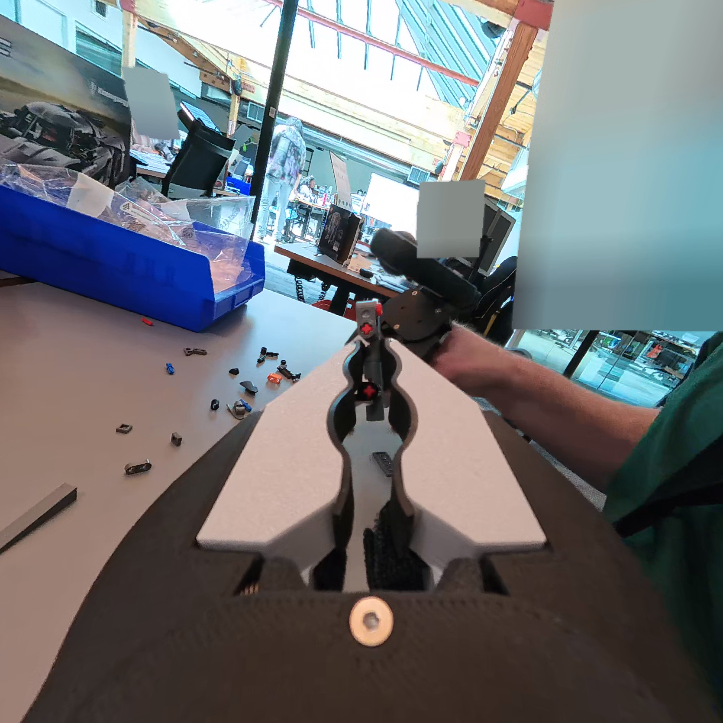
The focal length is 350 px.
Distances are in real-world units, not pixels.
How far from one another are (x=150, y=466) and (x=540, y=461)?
260 millimetres

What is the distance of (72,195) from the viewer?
42.9cm

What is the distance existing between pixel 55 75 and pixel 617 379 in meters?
5.186

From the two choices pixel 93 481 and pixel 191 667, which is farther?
pixel 93 481

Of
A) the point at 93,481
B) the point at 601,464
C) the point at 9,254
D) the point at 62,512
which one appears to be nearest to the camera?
the point at 62,512

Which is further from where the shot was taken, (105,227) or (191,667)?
(105,227)

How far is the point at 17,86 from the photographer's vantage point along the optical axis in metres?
0.454

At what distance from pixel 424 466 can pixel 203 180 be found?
274.5 cm

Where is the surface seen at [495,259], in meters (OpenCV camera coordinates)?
(0.706, -0.514, 1.802)

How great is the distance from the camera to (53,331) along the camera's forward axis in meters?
0.369

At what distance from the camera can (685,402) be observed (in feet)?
0.863

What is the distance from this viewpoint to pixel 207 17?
523.8 centimetres

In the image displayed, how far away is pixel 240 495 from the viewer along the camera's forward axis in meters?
0.071

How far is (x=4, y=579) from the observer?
0.168m

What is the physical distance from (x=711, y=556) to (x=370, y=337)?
0.782ft

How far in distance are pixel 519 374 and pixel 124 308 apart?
483 millimetres

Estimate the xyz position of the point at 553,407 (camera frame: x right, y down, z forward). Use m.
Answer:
(0.201, 0.049, 0.349)

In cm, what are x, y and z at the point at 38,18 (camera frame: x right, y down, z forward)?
(-445.4, -474.1, 536.8)

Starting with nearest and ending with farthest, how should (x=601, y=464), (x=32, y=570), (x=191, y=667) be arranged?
(x=191, y=667) → (x=32, y=570) → (x=601, y=464)

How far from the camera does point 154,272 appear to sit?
0.433 meters

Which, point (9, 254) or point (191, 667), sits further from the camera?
point (9, 254)

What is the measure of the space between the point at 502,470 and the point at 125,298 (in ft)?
1.668

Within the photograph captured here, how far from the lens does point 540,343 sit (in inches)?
176.95
